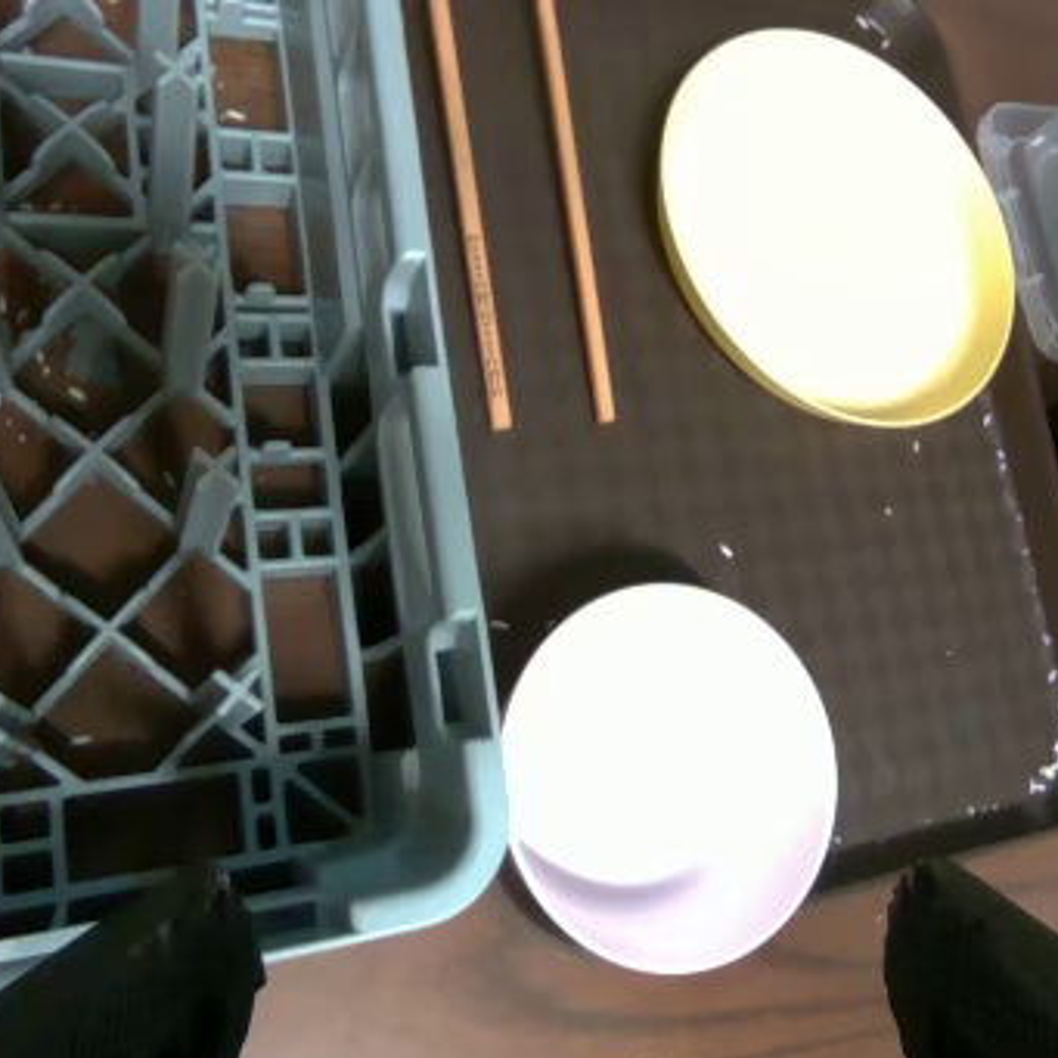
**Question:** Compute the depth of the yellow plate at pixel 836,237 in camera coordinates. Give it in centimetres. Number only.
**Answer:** 44.3

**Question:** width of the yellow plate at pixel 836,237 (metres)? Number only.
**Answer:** 0.186

